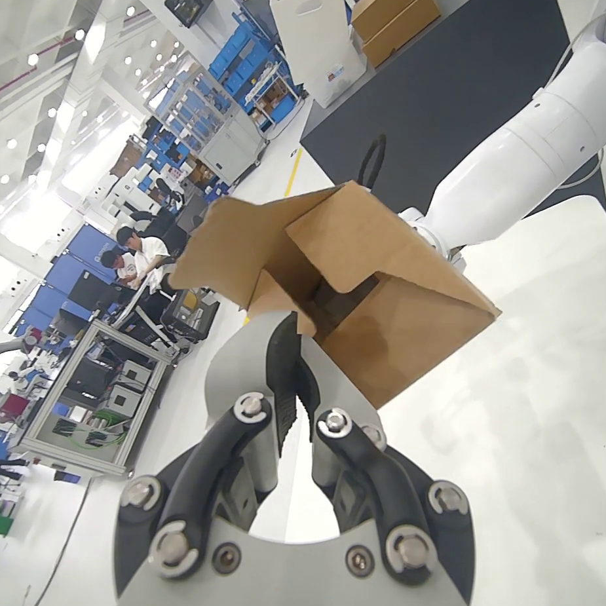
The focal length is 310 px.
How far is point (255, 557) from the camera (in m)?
0.061
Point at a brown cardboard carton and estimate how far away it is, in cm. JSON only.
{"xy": [424, 11], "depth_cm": 75.6}
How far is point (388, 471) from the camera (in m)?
0.074
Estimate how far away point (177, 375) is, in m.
3.114
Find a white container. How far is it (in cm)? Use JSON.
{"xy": [310, 20], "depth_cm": 83.1}
